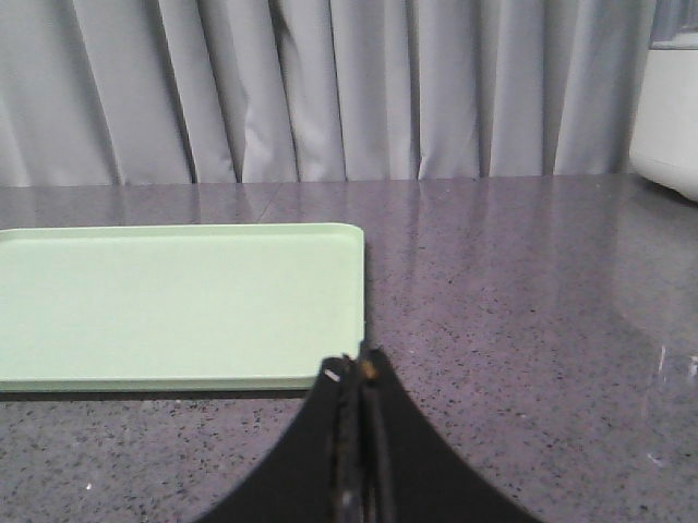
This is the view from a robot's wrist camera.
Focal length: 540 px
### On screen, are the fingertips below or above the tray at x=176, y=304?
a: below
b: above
a

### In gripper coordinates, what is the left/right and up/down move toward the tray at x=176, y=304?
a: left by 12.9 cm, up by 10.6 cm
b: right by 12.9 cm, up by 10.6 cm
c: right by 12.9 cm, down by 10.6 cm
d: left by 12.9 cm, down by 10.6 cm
d

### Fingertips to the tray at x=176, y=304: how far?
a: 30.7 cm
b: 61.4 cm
a

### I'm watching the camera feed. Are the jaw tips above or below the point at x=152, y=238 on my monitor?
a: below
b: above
a

